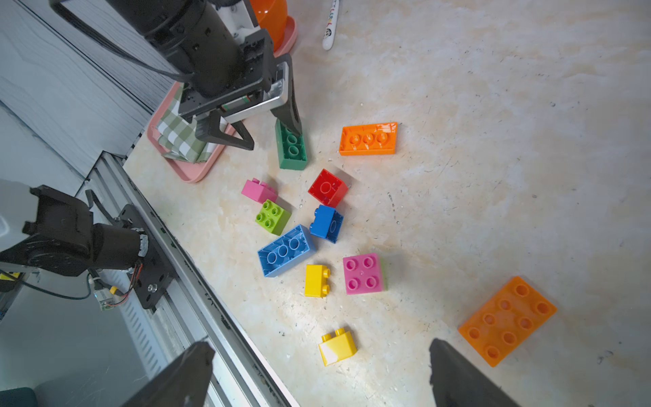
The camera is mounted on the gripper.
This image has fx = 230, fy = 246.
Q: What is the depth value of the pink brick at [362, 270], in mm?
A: 203 millimetres.
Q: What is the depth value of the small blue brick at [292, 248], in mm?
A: 257 millimetres.
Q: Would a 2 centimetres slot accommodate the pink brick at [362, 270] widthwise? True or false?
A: False.
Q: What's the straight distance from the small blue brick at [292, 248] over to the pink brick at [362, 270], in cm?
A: 8.9 centimetres.
